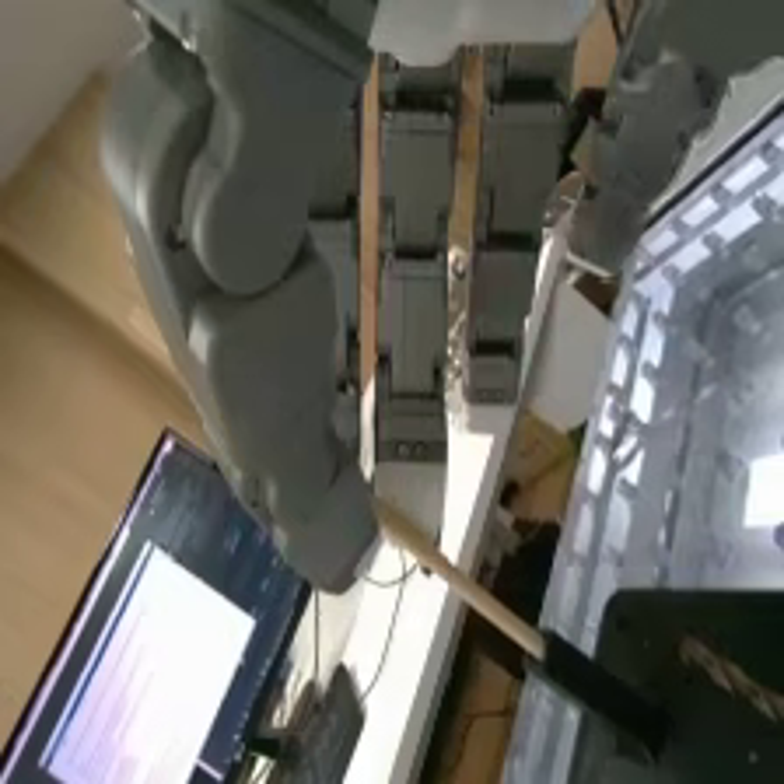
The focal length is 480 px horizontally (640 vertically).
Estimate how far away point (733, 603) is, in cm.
14.1
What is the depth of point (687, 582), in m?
0.173
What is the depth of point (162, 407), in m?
2.417
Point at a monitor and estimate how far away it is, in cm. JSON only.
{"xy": [159, 614], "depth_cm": 77.3}
